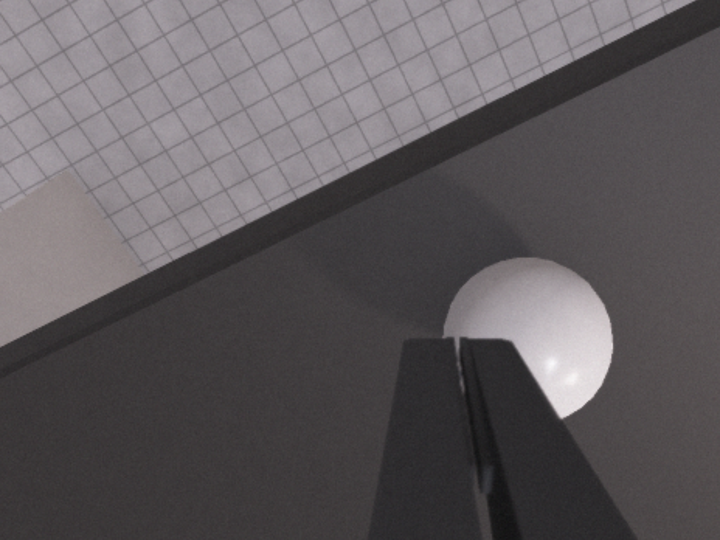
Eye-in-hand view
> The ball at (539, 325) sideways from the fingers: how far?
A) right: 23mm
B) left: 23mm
A) right: 23mm
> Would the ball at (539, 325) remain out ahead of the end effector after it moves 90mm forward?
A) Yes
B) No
B) No
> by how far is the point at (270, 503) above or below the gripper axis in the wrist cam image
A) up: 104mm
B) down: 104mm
B) down: 104mm
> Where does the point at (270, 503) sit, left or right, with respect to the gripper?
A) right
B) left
B) left
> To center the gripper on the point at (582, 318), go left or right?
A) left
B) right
B) right
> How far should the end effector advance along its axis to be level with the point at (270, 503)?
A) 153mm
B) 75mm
B) 75mm
